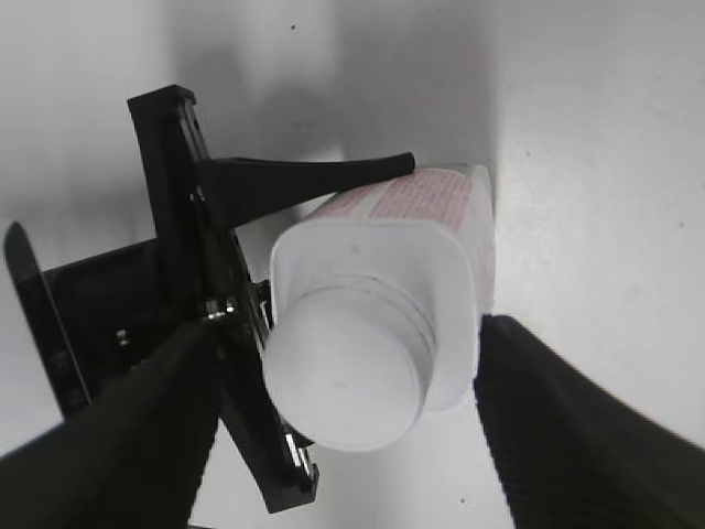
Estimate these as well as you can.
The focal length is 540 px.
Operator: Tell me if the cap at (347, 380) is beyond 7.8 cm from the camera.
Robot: Yep.
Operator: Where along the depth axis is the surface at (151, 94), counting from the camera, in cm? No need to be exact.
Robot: Looks like 17 cm.
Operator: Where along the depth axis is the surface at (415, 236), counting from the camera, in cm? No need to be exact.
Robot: Estimated at 13 cm.
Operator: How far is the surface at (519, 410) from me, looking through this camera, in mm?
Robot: Around 96 mm.
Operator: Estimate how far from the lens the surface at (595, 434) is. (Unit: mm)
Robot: 75 mm.
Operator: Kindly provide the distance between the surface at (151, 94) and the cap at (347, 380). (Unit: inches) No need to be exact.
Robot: About 5 in apart.
